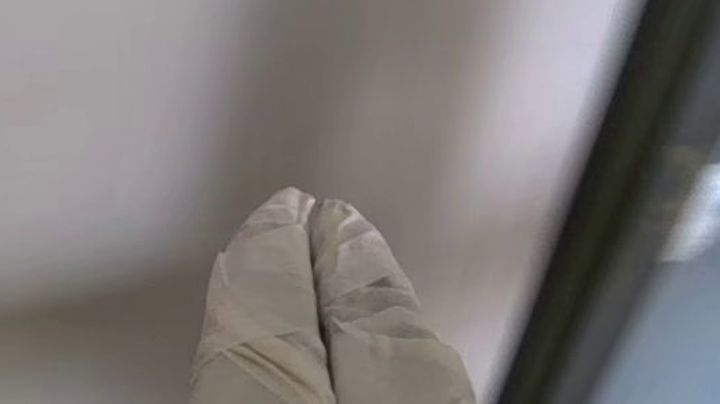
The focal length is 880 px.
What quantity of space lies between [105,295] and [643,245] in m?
0.41

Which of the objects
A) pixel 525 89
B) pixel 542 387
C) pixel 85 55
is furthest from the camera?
pixel 542 387

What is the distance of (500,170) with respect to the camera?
2.117 ft

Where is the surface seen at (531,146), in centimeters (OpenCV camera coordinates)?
(11.7, -3.8, 64.2)

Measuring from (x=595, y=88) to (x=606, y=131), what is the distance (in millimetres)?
51

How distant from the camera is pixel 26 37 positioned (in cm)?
41.2

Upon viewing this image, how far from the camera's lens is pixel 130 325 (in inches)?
22.87

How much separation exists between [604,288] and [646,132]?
0.14 meters

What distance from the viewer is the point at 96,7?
42.0cm

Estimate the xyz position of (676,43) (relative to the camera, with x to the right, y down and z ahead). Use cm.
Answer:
(20.4, -10.3, 62.1)

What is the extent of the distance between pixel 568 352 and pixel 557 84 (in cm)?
28.0

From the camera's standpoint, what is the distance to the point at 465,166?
62.3 centimetres

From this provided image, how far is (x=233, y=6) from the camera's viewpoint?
0.46m

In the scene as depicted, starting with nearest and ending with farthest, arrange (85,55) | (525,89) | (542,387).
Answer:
(85,55) → (525,89) → (542,387)

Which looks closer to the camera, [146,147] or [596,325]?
[146,147]

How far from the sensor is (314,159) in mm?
554

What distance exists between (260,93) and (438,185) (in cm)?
17.1

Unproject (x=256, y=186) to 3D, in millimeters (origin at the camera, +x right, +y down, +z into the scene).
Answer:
(-66, -10, 547)

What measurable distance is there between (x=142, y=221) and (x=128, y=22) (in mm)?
136

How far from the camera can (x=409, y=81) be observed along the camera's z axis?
548mm

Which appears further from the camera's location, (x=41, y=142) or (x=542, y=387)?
(x=542, y=387)

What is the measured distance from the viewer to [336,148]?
1.827ft

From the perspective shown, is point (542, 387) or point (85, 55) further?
point (542, 387)
